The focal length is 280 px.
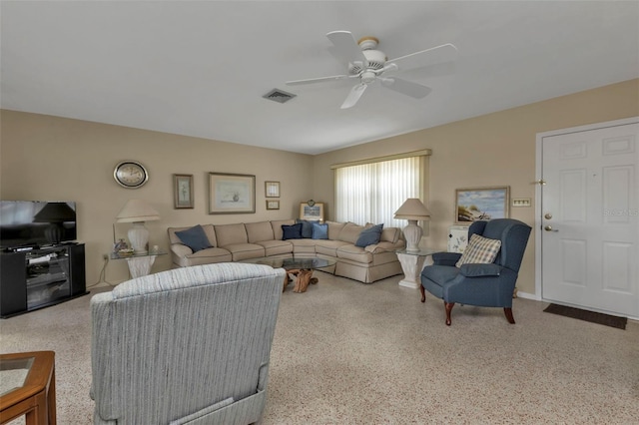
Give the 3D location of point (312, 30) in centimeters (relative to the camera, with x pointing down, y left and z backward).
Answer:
(-128, 5, -198)

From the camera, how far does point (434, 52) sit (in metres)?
1.79

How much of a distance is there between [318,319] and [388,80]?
2351 mm

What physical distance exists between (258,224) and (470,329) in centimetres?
400

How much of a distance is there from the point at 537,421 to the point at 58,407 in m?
2.75

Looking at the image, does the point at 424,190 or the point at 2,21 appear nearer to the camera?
the point at 2,21

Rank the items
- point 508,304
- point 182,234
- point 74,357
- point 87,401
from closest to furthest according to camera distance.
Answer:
1. point 87,401
2. point 74,357
3. point 508,304
4. point 182,234

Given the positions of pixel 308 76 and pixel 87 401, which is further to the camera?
pixel 308 76

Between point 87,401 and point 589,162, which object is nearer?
point 87,401

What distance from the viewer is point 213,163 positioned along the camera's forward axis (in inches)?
204

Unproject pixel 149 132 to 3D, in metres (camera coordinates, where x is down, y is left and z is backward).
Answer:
(-1.28, 2.71, -4.50)

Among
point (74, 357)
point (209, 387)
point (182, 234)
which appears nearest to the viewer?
point (209, 387)

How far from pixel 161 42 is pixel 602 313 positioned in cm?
491

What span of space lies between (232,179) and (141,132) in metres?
1.62

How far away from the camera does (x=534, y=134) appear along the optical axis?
344 centimetres

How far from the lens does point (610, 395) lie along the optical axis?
1755mm

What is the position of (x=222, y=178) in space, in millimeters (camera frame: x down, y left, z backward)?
(-644, 1820, -5285)

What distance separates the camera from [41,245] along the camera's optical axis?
339cm

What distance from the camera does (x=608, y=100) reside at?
9.72 ft

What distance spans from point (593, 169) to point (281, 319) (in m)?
3.73

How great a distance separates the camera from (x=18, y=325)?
2.82 metres

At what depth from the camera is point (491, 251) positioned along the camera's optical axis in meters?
2.86

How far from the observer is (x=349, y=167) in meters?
5.79
